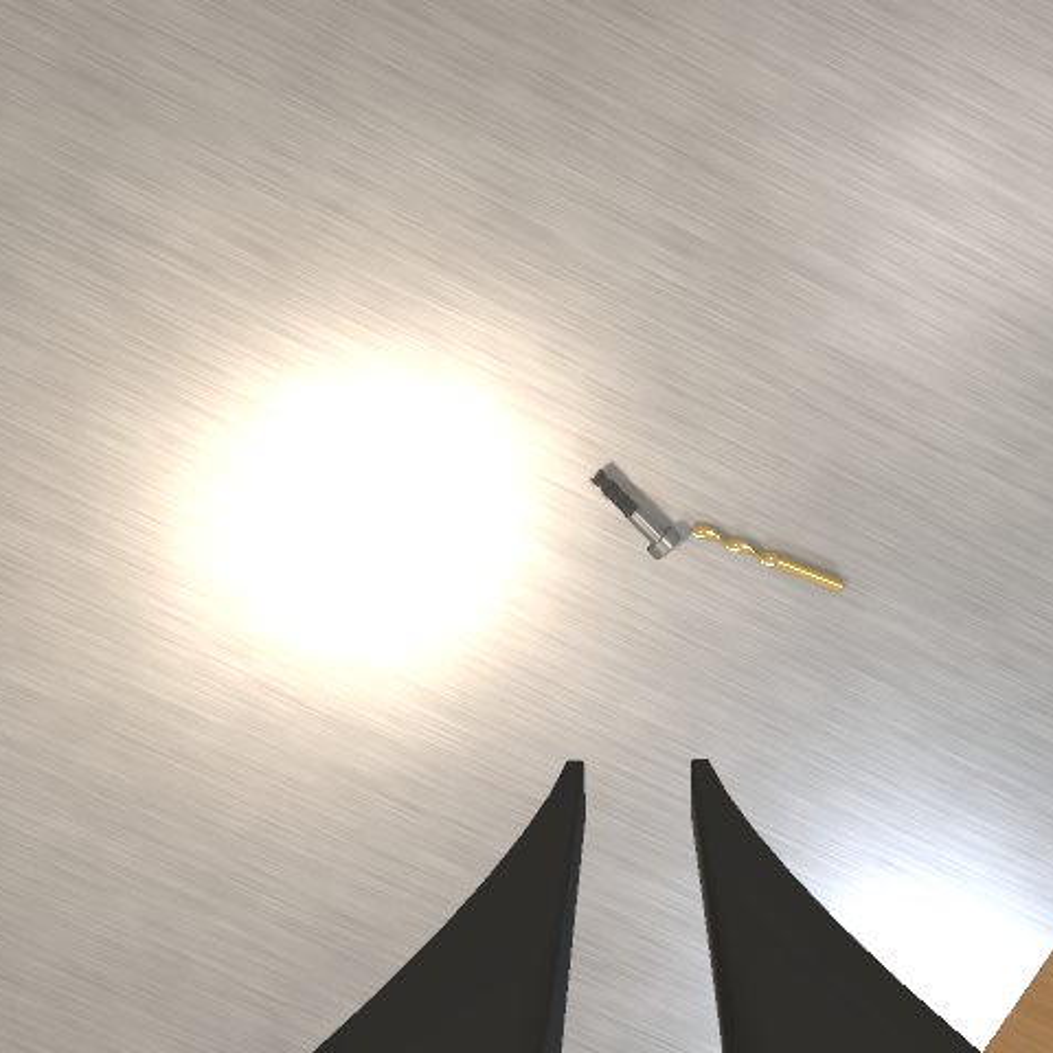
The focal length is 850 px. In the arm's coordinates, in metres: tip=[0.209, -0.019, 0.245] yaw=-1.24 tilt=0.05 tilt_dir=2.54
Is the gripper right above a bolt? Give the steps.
Bolt: pixel (639, 516)
Where the gripper would land: (655, 525)
Error right in the picture ~ -0.007 m
Error up in the picture ~ 0.004 m
Picture right, in the arm's axes = (cos(yaw), sin(yaw)) = (cos(-1.24), sin(-1.24)) = (0.325, -0.946)
Picture up, in the arm's axes = (-sin(yaw), cos(yaw)) = (0.946, 0.325)
Move = error right * picture right + error up * picture up = -0.007 * (0.325, -0.946) + 0.004 * (0.946, 0.325) = (0.002, 0.008) m
New position = tip + move = (0.209, -0.019) + (0.002, 0.008) = (0.211, -0.011) m
Distance to move = sqrt(0.002**2 + 0.008**2) = 0.008 m
Lined up (within 0.02 m)? 0.008 < 0.02, so yes
